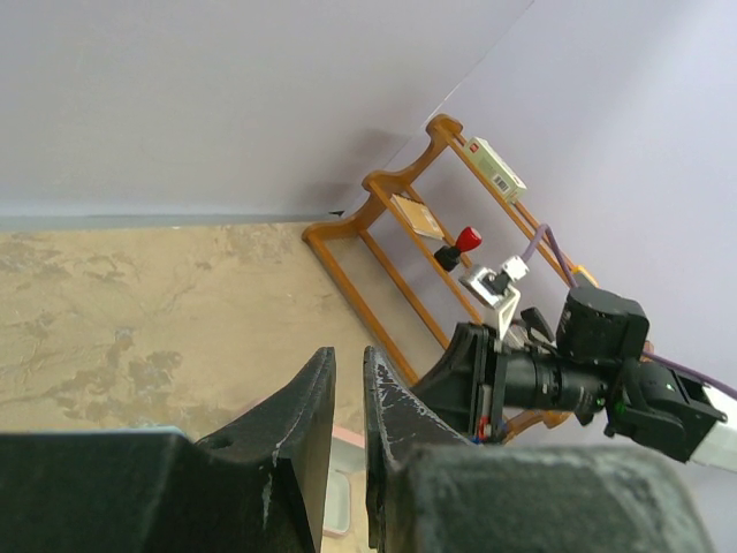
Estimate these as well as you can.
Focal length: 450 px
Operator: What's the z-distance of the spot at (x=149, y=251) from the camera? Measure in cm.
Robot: 55.5 centimetres
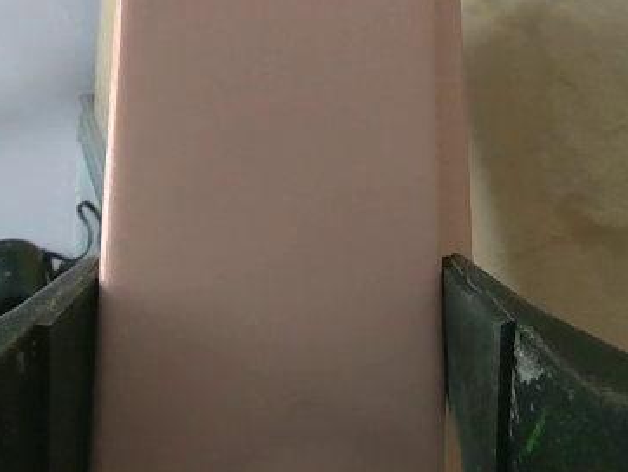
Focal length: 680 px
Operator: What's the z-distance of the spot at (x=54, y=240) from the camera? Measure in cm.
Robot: 97.4 centimetres
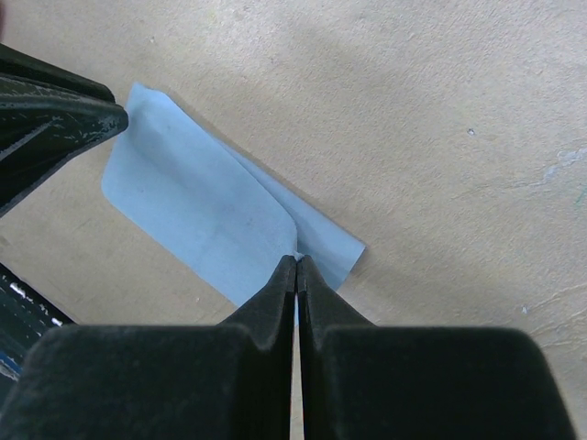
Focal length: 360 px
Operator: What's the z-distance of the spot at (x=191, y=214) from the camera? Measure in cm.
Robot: 18.9 centimetres
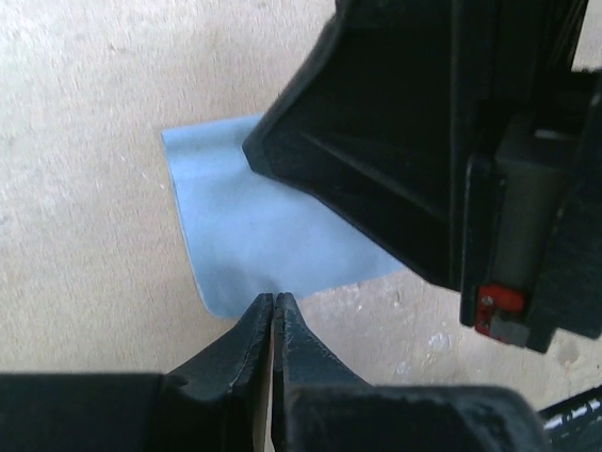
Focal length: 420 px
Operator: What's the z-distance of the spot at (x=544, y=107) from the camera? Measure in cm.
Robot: 5.6 centimetres
